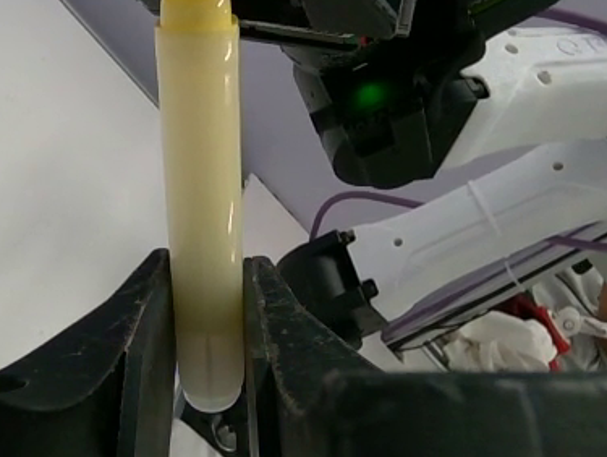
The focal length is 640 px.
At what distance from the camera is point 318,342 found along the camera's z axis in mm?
91

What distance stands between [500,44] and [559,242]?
0.203m

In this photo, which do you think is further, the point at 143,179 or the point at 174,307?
the point at 143,179

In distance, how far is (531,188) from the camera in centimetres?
45.1

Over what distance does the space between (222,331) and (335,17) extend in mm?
74

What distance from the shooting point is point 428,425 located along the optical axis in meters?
0.035

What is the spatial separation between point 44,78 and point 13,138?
100 mm

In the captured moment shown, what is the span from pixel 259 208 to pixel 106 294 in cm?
31.4

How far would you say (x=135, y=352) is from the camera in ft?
0.289

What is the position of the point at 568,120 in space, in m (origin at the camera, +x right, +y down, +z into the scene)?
(0.140, -0.057, 0.349)

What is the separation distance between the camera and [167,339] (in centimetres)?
9.2

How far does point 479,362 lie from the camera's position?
110.5 centimetres

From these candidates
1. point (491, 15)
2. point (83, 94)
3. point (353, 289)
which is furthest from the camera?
point (83, 94)

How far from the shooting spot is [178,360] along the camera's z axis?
97 millimetres

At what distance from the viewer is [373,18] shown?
14.3 cm

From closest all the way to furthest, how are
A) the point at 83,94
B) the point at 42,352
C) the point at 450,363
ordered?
the point at 42,352 < the point at 83,94 < the point at 450,363

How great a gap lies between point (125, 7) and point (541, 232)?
505 mm

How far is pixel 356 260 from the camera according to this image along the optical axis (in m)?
0.482

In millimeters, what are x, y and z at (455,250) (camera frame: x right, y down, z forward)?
(107, 15, 465)

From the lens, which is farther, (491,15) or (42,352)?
(491,15)

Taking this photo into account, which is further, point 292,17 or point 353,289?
point 353,289

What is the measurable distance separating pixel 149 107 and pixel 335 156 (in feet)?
1.417

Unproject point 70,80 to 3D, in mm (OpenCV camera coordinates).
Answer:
(-221, -140, 574)
